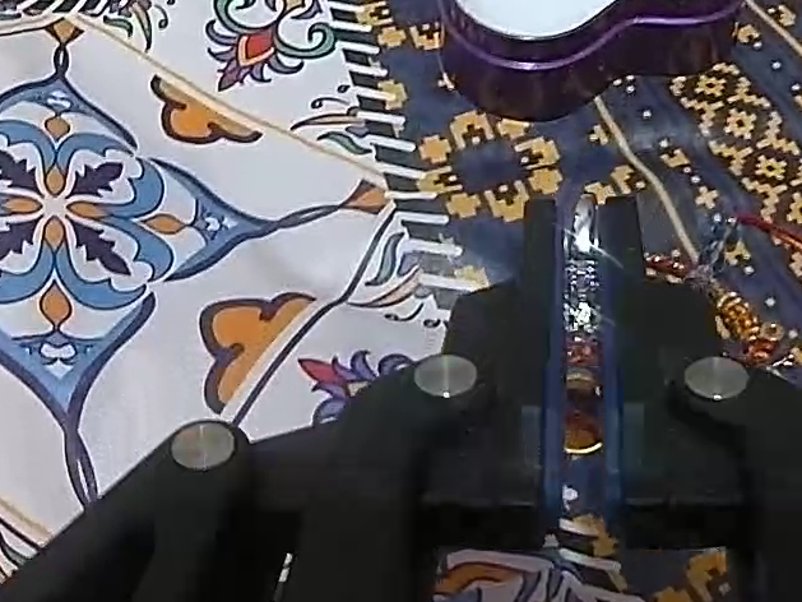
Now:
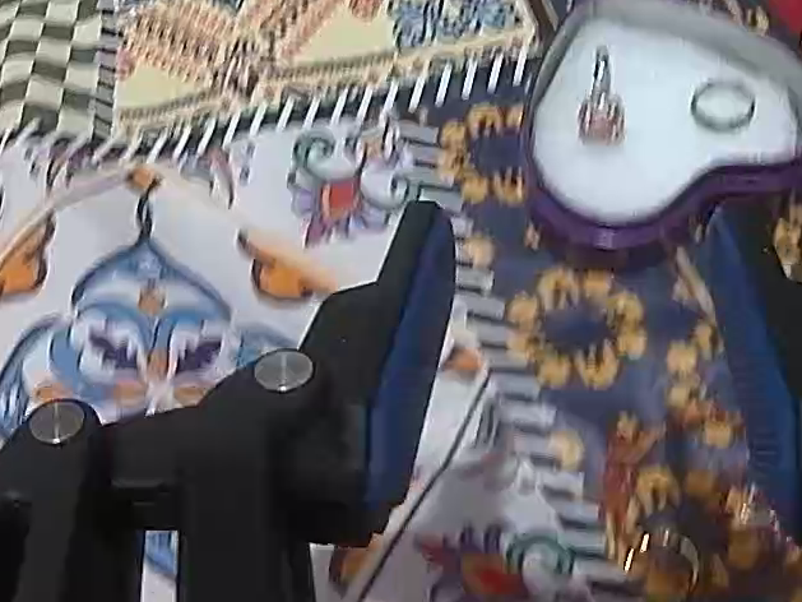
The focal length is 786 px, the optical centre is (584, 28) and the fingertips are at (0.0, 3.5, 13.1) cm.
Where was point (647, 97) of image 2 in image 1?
out of view
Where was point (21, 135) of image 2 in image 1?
out of view
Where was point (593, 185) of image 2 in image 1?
[506, 12]
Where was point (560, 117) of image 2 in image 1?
out of view
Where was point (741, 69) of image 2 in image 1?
out of view
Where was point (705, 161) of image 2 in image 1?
out of view
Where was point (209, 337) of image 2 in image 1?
[111, 161]
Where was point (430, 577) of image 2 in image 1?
[316, 398]
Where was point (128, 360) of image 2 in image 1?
[25, 175]
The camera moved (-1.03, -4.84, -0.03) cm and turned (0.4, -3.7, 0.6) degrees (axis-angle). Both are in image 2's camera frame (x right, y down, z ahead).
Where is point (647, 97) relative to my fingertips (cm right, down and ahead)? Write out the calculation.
Same point in image 1: out of view, so can't triangulate
Depth by eye ≈ 26.1 cm
Right of the camera = (x - centre x) · depth / focal length = (647 - 584) · 26.1 / 786 = 2.1 cm
Down from the camera = (y - centre y) · depth / focal length = (97 - 28) · 26.1 / 786 = 2.3 cm
From the fingertips = (right, down, depth) - fingertips = (2.1, 2.3, 26.1) - (0.0, 3.5, 13.1) = (2.1, -1.2, 13.0) cm
Is that point where the fingertips would close? no
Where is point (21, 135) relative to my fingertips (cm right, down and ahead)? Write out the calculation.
Same point in image 1: out of view, so can't triangulate
Depth by eye ≈ 21.8 cm
Right of the camera ≈ -19.5 cm
Down from the camera ≈ 3.7 cm
From the fingertips = (right, down, depth) - fingertips = (-19.5, 3.7, 21.8) - (0.0, 3.5, 13.1) = (-19.5, 0.2, 8.7) cm
Is that point where the fingertips would close? no
